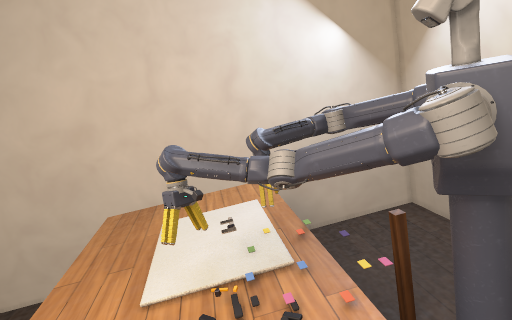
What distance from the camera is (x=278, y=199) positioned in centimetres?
197.8

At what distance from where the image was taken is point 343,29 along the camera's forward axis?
2.763m

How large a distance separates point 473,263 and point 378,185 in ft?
7.727

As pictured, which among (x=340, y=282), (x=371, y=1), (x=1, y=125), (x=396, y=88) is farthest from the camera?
(x=396, y=88)

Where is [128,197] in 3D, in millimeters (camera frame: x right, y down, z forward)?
(-1088, 320, 2697)

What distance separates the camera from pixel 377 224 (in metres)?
2.905

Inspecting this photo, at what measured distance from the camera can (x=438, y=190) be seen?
794 mm

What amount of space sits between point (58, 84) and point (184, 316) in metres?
2.185

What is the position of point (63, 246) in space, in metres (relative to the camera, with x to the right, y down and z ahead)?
(-1.629, 0.732, 2.675)

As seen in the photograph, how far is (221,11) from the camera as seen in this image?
2.557 meters

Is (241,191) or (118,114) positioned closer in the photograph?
(241,191)

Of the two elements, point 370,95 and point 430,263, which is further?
point 370,95

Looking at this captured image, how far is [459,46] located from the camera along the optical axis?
757 millimetres

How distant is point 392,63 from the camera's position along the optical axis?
2.902 meters

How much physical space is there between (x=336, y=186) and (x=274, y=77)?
1.183 m

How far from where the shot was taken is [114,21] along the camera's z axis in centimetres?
243.3

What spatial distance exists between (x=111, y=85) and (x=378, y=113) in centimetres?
214.1

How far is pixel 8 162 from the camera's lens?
248.1 cm

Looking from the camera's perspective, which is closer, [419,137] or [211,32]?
[419,137]

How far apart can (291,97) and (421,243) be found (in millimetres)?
1588

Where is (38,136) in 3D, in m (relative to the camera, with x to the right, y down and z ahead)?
(-1.710, -0.185, 2.485)

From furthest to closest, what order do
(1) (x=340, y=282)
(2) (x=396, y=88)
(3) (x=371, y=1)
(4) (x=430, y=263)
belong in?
(2) (x=396, y=88)
(3) (x=371, y=1)
(4) (x=430, y=263)
(1) (x=340, y=282)

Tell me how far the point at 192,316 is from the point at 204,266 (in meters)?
0.274
